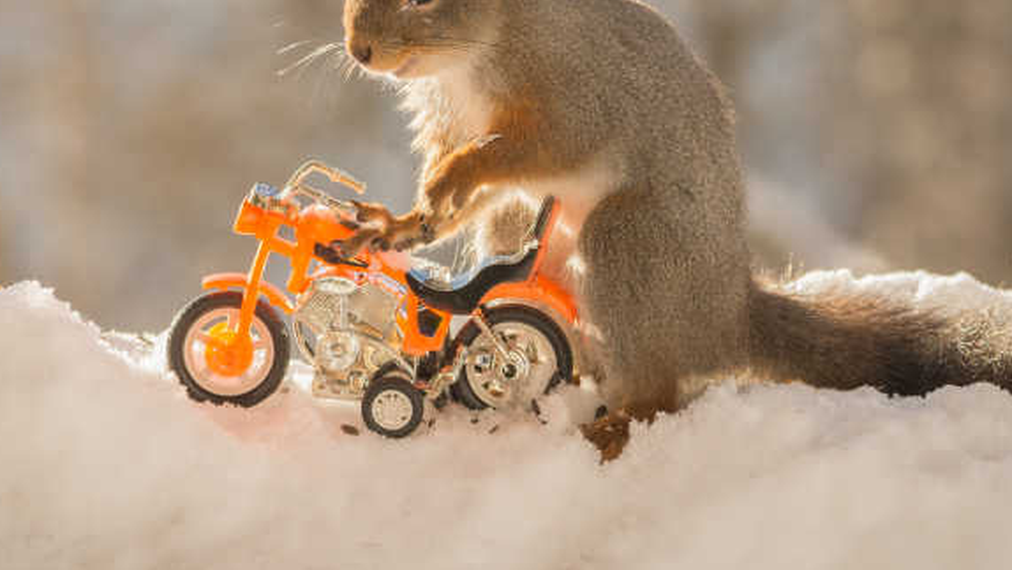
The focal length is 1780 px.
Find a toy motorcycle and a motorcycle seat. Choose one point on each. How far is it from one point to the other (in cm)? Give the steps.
Toy motorcycle: at (369, 316), depth ≈ 52.4 cm
Motorcycle seat: at (483, 276), depth ≈ 52.5 cm
Offset in the image plane ≈ 3.6 cm
Depth offset = 52.5 − 52.4 = 0.1 cm
Total distance = √(offset in the image plane² + depth offset²) = √(3.6² + 0.1²) = 3.6 cm
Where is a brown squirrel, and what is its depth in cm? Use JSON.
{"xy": [619, 168], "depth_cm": 56.0}
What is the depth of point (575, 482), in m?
0.509
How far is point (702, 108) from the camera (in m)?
0.579
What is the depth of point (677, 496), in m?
0.502
